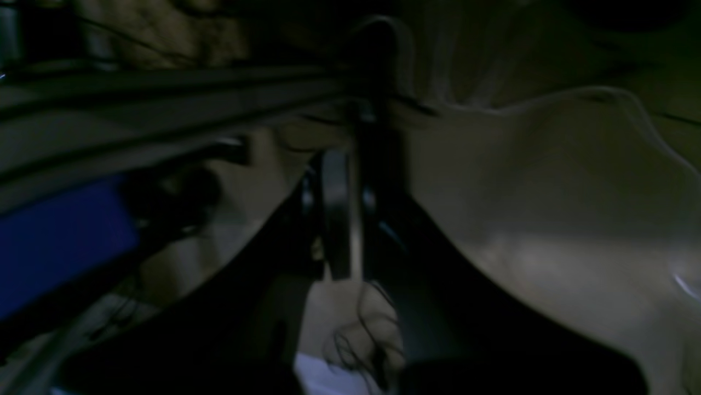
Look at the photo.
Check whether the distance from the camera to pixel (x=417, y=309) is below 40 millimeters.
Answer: No.
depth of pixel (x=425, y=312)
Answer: About 66 millimeters from the camera.
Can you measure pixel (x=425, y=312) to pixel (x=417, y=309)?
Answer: I get 5 millimeters.
